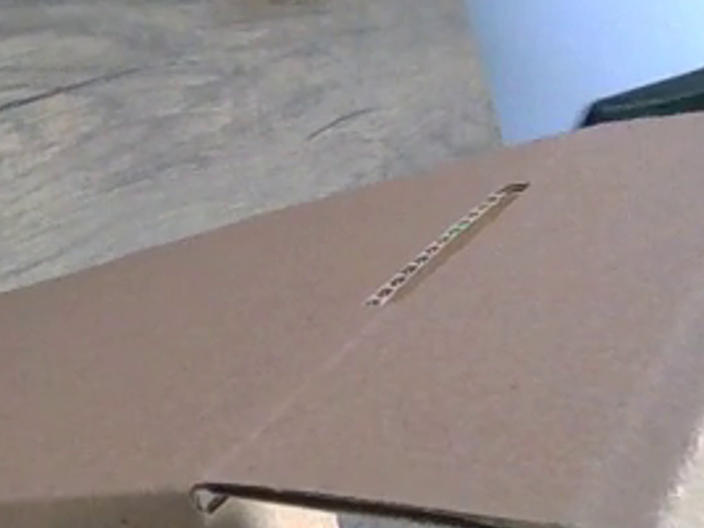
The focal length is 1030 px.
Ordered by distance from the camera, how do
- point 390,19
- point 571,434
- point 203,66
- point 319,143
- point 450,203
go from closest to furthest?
point 571,434 → point 450,203 → point 203,66 → point 319,143 → point 390,19

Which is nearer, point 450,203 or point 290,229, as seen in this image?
point 450,203

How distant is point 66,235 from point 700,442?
297 millimetres

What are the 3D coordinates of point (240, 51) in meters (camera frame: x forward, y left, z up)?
(0.458, 0.050, 0.095)

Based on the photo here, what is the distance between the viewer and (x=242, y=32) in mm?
463

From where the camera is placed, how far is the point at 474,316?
113 mm

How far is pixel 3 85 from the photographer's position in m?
0.33

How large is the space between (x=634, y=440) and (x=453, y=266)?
54mm

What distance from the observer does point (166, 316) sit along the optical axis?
6.25 inches

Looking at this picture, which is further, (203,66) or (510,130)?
(510,130)

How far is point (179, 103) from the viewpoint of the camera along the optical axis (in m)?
0.42

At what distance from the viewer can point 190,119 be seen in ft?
1.38

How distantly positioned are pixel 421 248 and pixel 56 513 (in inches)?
2.71

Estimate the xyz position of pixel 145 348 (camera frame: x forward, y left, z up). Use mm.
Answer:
(143, 29, -12)

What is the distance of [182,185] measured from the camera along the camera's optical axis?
0.41 metres

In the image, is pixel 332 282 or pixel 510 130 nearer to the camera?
pixel 332 282

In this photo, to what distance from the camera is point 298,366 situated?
113mm

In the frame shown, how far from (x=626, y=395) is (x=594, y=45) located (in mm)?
673

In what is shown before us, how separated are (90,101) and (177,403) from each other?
27.9cm

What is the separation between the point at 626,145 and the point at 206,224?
27.0cm

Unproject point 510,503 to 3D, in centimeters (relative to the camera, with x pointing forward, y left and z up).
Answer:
(7.4, -1.1, -1.6)

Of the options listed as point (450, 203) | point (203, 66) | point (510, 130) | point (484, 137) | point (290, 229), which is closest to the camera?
point (450, 203)

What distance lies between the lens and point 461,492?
77 millimetres
